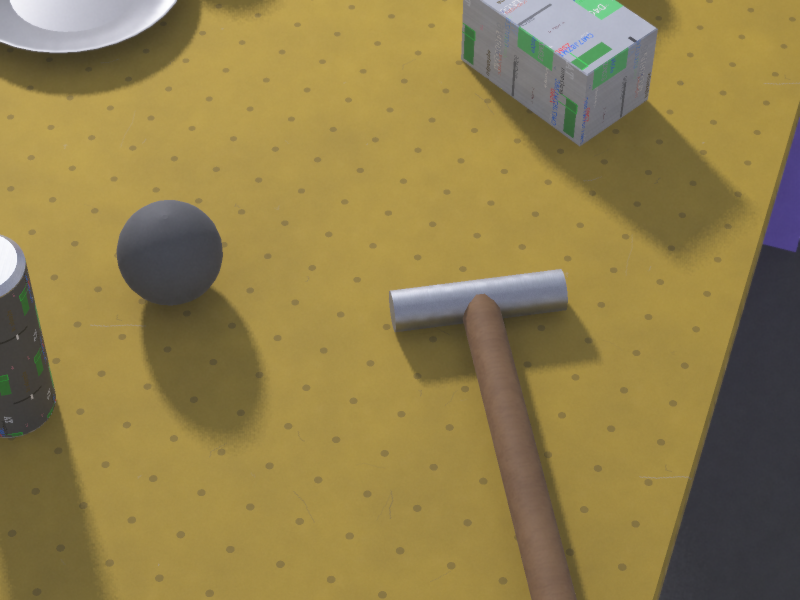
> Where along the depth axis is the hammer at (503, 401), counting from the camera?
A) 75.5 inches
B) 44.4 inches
B
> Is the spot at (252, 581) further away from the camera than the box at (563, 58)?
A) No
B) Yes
A
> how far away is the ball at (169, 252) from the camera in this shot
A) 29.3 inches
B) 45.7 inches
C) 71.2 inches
B
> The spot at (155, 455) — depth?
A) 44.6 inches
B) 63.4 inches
A
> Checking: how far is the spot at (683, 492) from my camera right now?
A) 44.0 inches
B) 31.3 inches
A
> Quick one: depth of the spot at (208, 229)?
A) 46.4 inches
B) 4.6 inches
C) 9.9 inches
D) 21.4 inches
A
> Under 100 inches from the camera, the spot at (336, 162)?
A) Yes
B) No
A
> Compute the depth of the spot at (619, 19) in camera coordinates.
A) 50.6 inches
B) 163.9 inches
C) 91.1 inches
A
